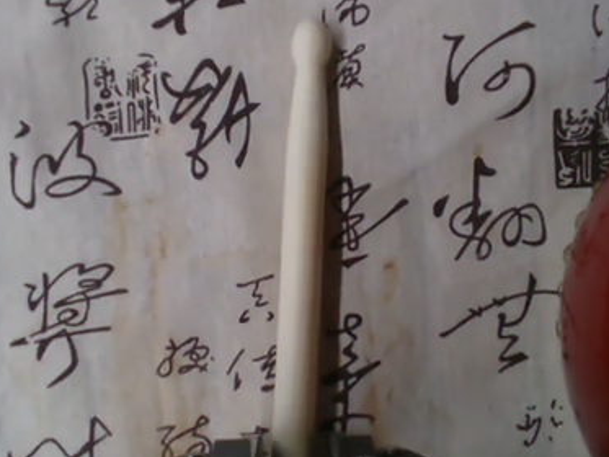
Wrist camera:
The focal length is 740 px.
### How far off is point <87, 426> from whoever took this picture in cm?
about 26.7 cm

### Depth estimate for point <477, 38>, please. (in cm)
about 26.4 cm

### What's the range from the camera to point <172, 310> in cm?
about 26.7 cm

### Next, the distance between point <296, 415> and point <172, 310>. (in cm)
about 5.9 cm

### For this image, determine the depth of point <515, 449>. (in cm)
about 26.0 cm

